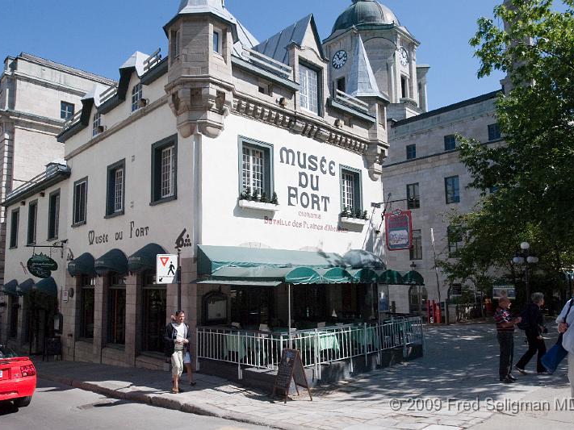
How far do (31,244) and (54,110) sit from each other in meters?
11.9

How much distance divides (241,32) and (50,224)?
12057mm

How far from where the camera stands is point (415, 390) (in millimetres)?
10326

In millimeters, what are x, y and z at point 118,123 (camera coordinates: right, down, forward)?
(-5826, -3179, 16942)

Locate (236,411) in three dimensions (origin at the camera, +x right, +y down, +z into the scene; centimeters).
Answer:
(-93, 358, 898)

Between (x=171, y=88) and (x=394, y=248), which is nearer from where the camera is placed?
(x=171, y=88)

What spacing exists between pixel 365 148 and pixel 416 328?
702cm

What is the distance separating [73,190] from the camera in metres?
19.9

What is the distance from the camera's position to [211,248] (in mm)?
12718

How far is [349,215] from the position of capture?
1739 cm

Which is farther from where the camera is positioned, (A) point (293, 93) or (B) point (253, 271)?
(A) point (293, 93)

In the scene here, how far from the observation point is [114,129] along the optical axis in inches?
675

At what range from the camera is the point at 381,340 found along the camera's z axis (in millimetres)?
13528

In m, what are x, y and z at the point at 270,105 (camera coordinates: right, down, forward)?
(-0.51, -3.31, 14.93)

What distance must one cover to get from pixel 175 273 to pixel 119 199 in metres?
6.62

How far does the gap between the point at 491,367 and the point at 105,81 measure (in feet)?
108

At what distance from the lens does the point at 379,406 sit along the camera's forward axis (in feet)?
30.1

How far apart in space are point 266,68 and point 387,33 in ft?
135

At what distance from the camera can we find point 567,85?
15.0 m

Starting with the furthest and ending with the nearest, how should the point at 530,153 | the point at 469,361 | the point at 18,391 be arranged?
the point at 530,153 → the point at 469,361 → the point at 18,391

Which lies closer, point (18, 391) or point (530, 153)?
point (18, 391)

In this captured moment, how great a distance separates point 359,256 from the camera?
1676 cm

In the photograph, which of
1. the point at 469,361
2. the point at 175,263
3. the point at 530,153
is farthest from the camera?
the point at 530,153
